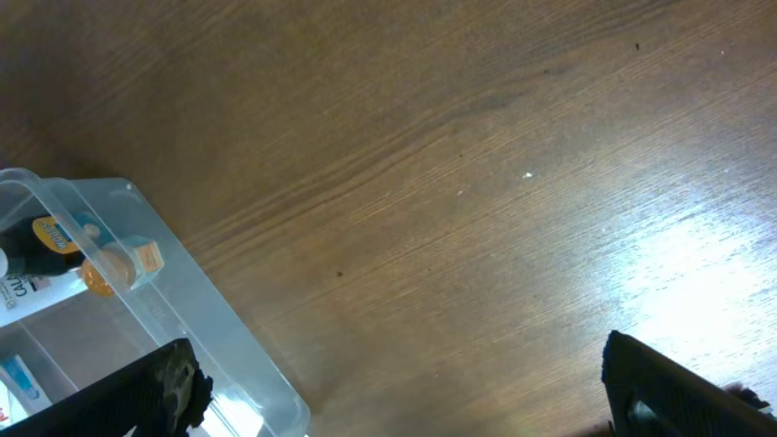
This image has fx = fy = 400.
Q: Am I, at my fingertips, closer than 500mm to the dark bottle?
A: yep
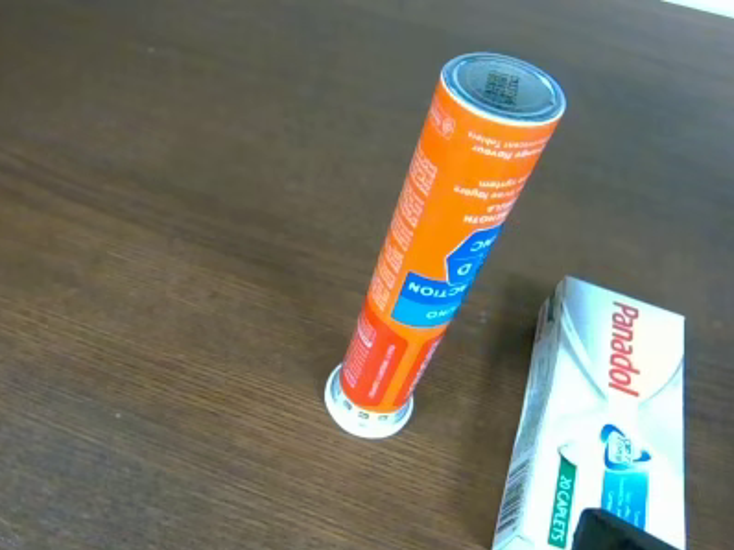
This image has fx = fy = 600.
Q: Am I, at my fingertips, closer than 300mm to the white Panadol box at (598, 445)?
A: yep
